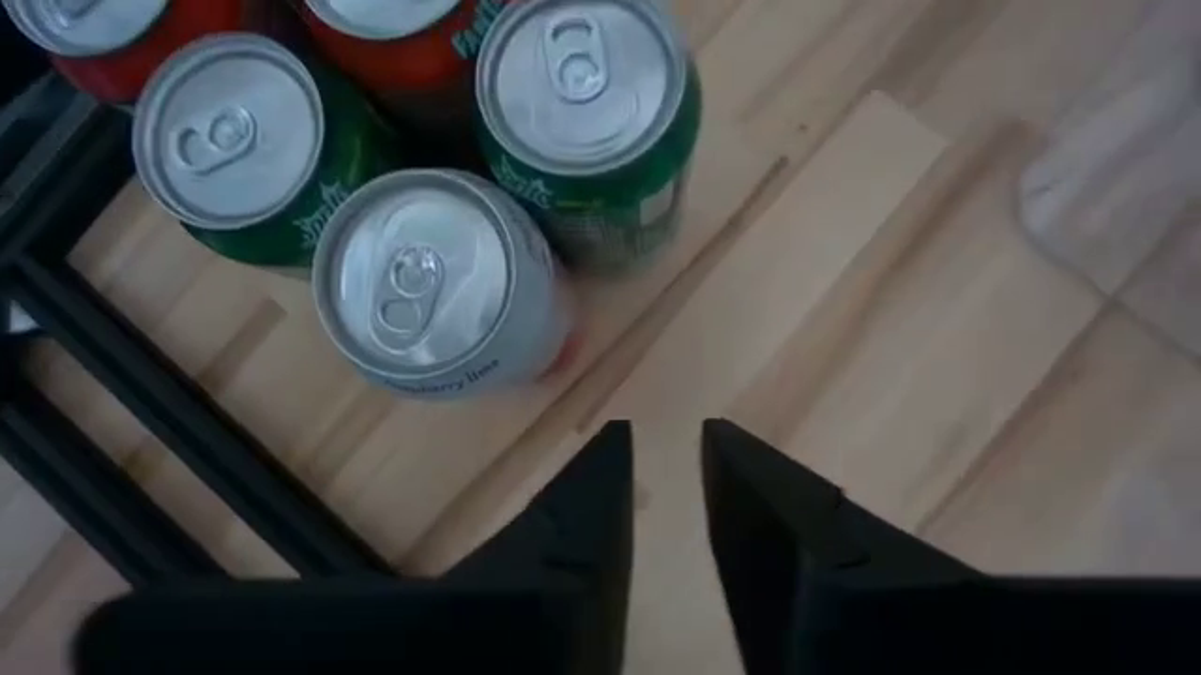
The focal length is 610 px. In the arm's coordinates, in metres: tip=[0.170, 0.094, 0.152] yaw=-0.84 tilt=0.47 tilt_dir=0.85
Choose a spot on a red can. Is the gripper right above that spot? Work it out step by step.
Red can: at (109, 38)
Where the gripper would land: (652, 431)
Offset right in the picture: about -0.154 m
Offset up in the picture: about 0.113 m
Picture right, in the arm's axes = (cos(yaw), sin(yaw)) = (cos(-0.84), sin(-0.84)) = (0.667, -0.745)
Picture up, in the arm's axes = (-sin(yaw), cos(yaw)) = (0.745, 0.667)
Move = offset right * picture right + offset up * picture up = -0.154 * (0.667, -0.745) + 0.113 * (0.745, 0.667) = (-0.019, 0.190) m
New position = tip + move = (0.170, 0.094) + (-0.019, 0.190) = (0.151, 0.284) m
Distance to move = sqrt((-0.019)^2 + 0.190^2) = 0.191 m
Lined up (within 0.02 m)? 0.191 >= 0.02, so no
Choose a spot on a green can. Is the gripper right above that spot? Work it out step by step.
Green can: at (586, 72)
Where the gripper would land: (652, 431)
Offset right in the picture: about -0.018 m
Offset up in the picture: about 0.095 m
Picture right, in the arm's axes = (cos(yaw), sin(yaw)) = (cos(-0.84), sin(-0.84)) = (0.667, -0.745)
Picture up, in the arm's axes = (-sin(yaw), cos(yaw)) = (0.745, 0.667)
Move = offset right * picture right + offset up * picture up = -0.018 * (0.667, -0.745) + 0.095 * (0.745, 0.667) = (0.059, 0.077) m
New position = tip + move = (0.170, 0.094) + (0.059, 0.077) = (0.229, 0.171) m
Distance to move = sqrt(0.059^2 + 0.077^2) = 0.097 m
Lined up (within 0.02 m)? 0.097 >= 0.02, so no
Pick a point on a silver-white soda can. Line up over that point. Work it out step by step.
Silver-white soda can: at (440, 287)
Where the gripper would land: (652, 431)
Offset right in the picture: about -0.057 m
Offset up in the picture: about 0.040 m
Picture right, in the arm's axes = (cos(yaw), sin(yaw)) = (cos(-0.84), sin(-0.84)) = (0.667, -0.745)
Picture up, in the arm's axes = (-sin(yaw), cos(yaw)) = (0.745, 0.667)
Move = offset right * picture right + offset up * picture up = -0.057 * (0.667, -0.745) + 0.040 * (0.745, 0.667) = (-0.008, 0.069) m
New position = tip + move = (0.170, 0.094) + (-0.008, 0.069) = (0.162, 0.163) m
Distance to move = sqrt((-0.008)^2 + 0.069^2) = 0.069 m
Already lined up (within 0.02 m)? 0.069 >= 0.02, so no
